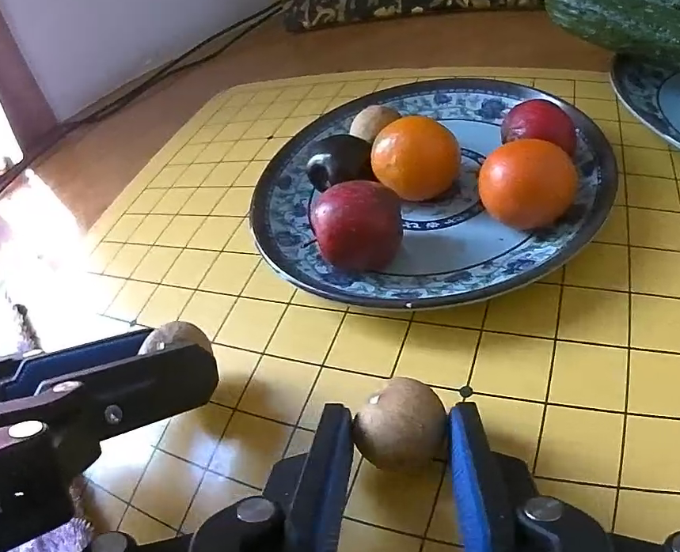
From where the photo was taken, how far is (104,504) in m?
0.14

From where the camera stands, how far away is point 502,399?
0.13m

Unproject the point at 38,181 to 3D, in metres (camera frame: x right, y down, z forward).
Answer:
(-0.278, -0.087, 0.379)

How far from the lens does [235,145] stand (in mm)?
280

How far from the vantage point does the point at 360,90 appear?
284mm

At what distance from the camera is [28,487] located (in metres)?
0.07

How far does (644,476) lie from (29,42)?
62.3 cm

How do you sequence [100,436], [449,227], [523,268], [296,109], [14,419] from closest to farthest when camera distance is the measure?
[14,419] < [100,436] < [523,268] < [449,227] < [296,109]

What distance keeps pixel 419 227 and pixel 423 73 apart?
150 millimetres

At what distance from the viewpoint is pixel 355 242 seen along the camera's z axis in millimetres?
155

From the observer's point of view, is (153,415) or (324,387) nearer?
(153,415)

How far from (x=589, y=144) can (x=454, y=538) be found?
15.6 cm

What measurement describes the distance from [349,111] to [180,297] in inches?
4.86

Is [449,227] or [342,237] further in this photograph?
[449,227]

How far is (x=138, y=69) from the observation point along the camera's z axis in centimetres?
49.5

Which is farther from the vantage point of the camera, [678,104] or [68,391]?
[678,104]

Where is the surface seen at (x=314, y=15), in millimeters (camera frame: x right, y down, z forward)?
(-30, -241, 407)

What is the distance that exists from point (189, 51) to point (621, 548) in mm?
567

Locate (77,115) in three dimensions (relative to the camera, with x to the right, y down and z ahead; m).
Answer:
(-0.309, -0.184, 0.485)

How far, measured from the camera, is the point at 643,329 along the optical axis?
0.424ft

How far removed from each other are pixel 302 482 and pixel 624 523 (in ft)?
0.26

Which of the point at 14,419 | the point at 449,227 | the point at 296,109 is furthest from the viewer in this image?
the point at 296,109

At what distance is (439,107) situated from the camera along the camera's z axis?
233mm
